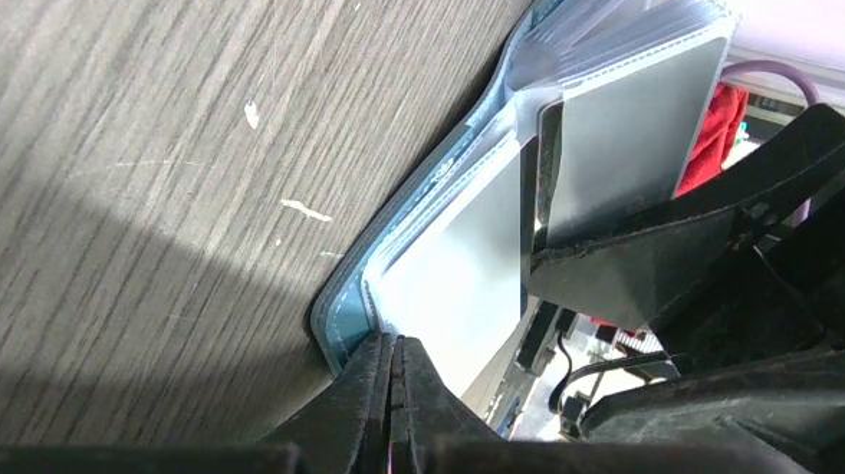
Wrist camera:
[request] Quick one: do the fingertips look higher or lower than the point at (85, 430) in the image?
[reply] higher
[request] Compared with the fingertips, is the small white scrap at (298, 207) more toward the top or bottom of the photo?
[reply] top
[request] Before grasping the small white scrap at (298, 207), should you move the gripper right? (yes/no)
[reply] no
